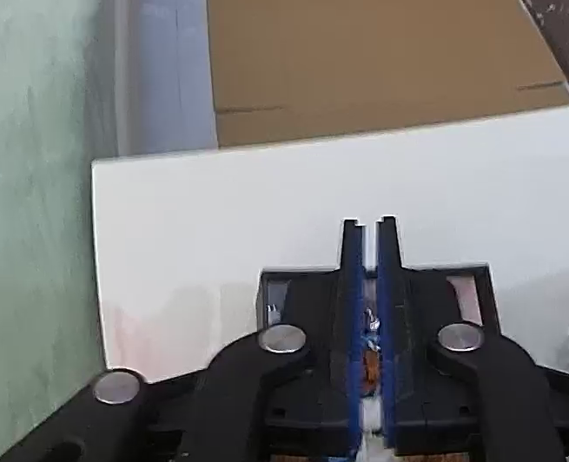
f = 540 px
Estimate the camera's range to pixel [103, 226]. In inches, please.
Close to 11.4 in.
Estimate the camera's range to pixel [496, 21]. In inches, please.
Close to 39.2 in.
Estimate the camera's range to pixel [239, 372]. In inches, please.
Close to 3.4 in.
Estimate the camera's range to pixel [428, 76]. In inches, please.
Close to 36.4 in.
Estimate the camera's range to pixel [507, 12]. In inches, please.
Close to 39.9 in.
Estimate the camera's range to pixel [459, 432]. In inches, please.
Close to 3.0 in.
